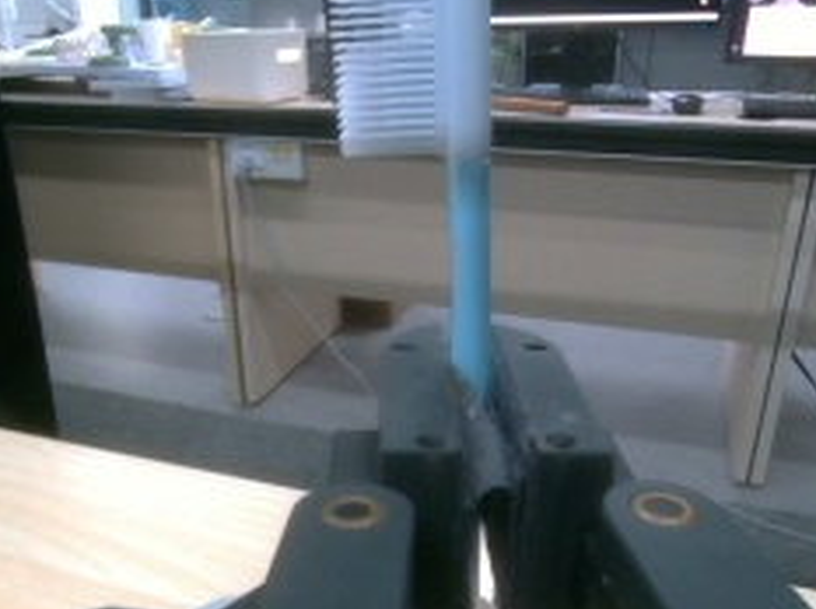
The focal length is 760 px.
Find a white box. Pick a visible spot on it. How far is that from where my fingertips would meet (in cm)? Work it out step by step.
Where the fingertips would meet: at (451, 380), depth ≈ 11.2 cm
White box: at (250, 64), depth ≈ 156.0 cm
Forward = object depth − fingertip depth = 156.0 − 11.2 = 144.8 cm
Right of the fingertips ≈ -29.9 cm
Down from the fingertips ≈ -56.3 cm
Straight-line distance = √(forward² + right² + down²) = √(144.8² + (-29.9)² + (-56.3)²) = 158.2 cm
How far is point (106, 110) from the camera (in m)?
1.20
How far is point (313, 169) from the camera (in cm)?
159.7
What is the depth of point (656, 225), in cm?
141.6
